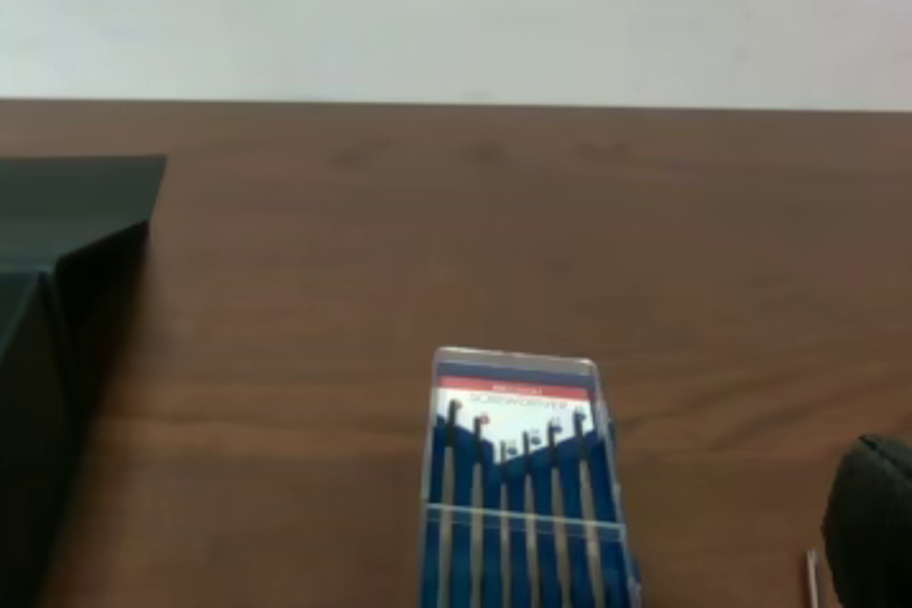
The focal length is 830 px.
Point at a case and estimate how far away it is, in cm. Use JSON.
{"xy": [532, 578], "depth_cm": 26.5}
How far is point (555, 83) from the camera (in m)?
0.595
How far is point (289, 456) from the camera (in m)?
0.324
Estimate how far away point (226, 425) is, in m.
0.337
